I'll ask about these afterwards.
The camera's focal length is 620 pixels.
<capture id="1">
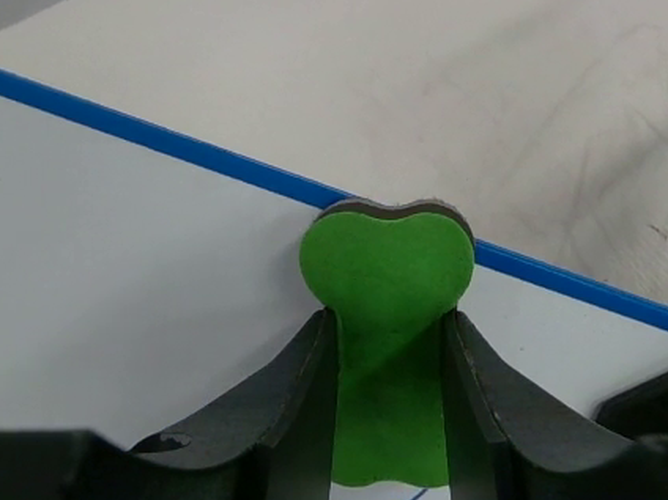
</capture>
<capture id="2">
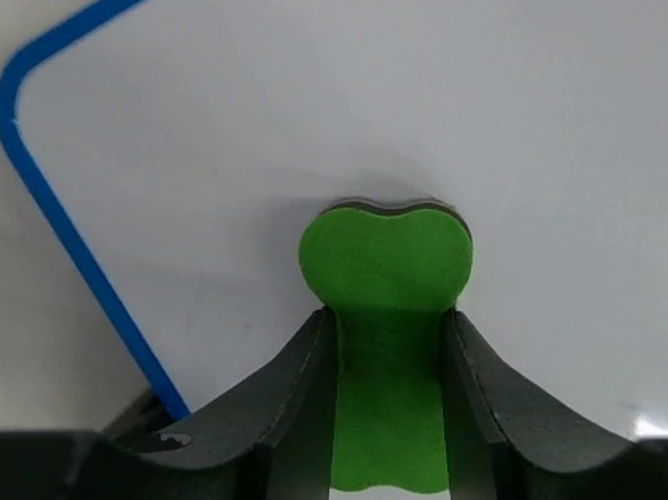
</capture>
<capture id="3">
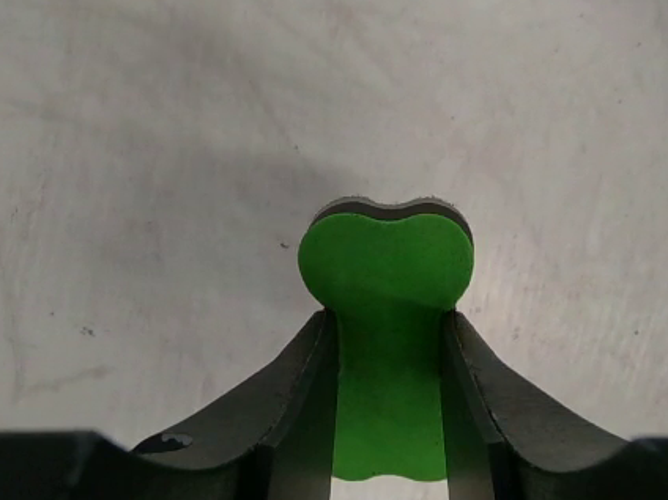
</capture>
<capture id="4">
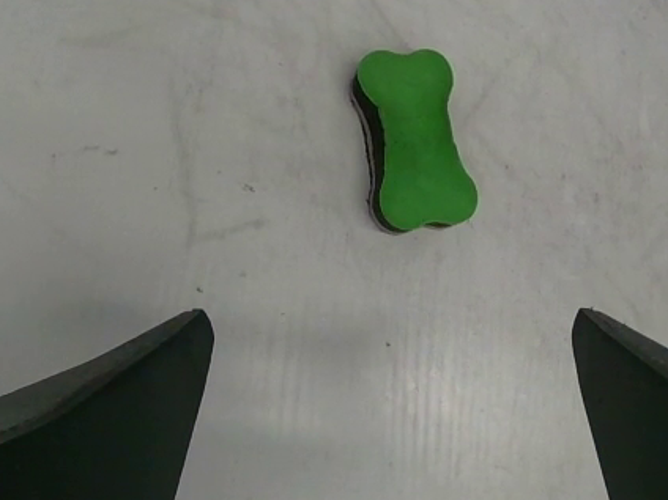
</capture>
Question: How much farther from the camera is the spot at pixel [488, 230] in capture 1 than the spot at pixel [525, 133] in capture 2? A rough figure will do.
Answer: 18 cm

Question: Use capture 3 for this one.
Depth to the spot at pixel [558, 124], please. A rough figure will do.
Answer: 23 cm

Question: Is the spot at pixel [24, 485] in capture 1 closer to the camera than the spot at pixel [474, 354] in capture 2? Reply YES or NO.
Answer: YES

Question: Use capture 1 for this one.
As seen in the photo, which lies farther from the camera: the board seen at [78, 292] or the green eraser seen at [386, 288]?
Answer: the board

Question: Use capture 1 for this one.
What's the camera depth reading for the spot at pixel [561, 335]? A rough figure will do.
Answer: 15 cm

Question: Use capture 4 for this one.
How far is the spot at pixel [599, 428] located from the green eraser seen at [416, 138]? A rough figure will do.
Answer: 14 cm

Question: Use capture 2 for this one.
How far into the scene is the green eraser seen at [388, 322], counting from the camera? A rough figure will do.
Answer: 14 cm

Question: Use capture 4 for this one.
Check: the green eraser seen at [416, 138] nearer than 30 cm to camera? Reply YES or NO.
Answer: YES

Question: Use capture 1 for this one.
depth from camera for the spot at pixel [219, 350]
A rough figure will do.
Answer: 16 cm

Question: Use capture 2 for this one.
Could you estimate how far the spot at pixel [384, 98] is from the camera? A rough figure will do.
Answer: 14 cm

